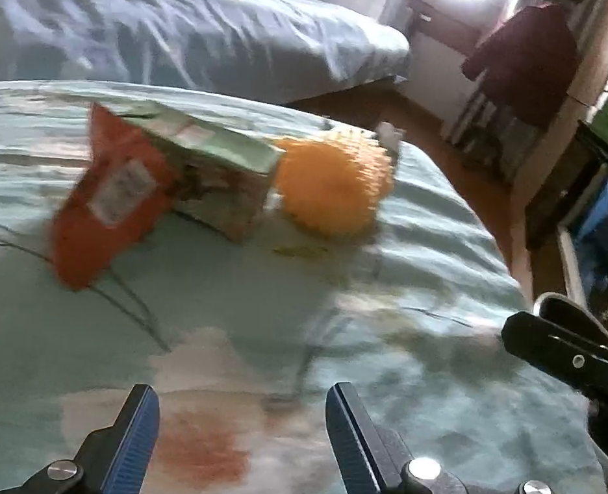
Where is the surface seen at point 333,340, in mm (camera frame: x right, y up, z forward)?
(14, -42, 182)

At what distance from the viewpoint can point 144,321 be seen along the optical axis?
15.5 cm

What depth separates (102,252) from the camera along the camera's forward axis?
5.95 inches

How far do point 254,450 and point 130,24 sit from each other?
46.7 cm

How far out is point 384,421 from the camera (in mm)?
159

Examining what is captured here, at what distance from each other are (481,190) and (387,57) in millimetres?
855

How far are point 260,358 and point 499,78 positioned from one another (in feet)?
6.385

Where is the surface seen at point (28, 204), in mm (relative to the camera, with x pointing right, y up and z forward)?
(-142, 27, 179)

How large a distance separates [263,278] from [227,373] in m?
0.057

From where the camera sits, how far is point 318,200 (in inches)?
8.54

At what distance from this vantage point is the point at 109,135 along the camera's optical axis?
6.16 inches

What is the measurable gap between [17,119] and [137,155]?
6.72 inches

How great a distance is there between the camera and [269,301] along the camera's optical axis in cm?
18.6

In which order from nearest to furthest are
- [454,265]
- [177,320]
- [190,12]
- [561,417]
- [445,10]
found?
[177,320], [561,417], [454,265], [190,12], [445,10]

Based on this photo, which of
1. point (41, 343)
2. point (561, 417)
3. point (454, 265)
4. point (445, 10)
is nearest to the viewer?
point (41, 343)

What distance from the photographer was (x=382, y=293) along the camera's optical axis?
0.710ft

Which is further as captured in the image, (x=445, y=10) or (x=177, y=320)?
(x=445, y=10)

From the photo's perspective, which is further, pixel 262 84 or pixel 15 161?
pixel 262 84

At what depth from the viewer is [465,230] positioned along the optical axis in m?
0.308

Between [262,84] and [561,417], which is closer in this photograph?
[561,417]

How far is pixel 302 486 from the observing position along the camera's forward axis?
0.415 feet

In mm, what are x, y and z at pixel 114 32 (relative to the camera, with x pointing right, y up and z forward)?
(-199, 247, 378)

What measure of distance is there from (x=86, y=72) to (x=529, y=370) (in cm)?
44.5
